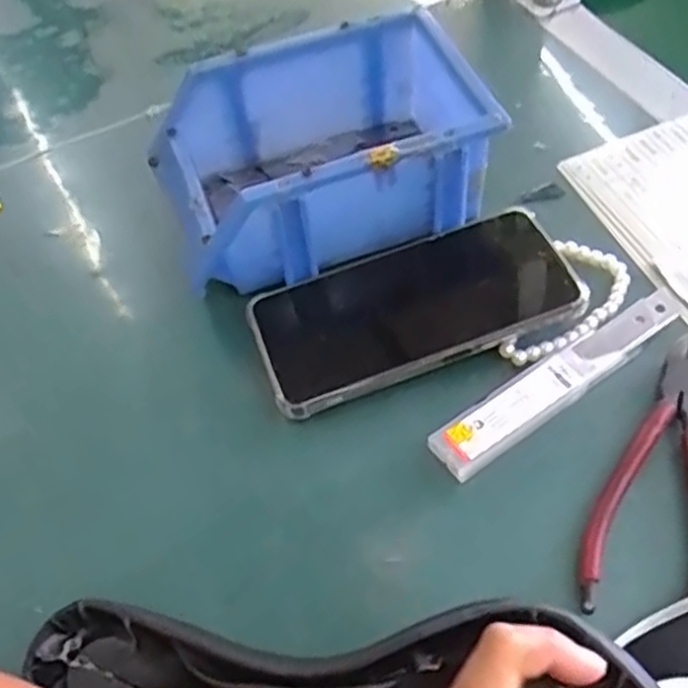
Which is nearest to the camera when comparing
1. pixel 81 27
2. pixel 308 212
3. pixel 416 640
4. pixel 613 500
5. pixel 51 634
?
pixel 416 640

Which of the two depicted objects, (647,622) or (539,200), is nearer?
(647,622)

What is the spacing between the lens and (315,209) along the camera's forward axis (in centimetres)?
39.5

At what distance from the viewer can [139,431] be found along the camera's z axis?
435 millimetres

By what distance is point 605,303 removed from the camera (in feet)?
1.322

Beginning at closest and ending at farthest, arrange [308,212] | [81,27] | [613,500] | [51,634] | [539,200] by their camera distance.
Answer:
[51,634] → [613,500] → [308,212] → [539,200] → [81,27]

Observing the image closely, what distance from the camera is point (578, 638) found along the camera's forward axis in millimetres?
250

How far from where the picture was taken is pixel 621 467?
1.128 ft

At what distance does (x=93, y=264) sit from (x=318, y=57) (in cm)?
18.0

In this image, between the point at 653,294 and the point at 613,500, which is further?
the point at 653,294

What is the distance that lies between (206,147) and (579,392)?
265mm

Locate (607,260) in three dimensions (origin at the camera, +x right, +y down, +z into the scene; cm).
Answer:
(14.5, -4.6, 42.3)

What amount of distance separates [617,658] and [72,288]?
35.1 centimetres

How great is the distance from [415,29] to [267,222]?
168 millimetres

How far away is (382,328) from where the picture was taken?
48.6 centimetres

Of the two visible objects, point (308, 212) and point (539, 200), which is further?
point (539, 200)

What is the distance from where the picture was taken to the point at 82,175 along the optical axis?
0.516 m

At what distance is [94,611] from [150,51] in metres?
0.443

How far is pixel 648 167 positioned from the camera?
0.473 meters

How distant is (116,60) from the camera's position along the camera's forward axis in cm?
59.5

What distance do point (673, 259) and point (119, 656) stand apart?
0.342 m

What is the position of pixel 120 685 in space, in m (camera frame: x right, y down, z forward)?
(-0.082, 0.125, 0.277)

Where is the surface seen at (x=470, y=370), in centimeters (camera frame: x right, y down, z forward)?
(6.5, 1.4, 39.4)
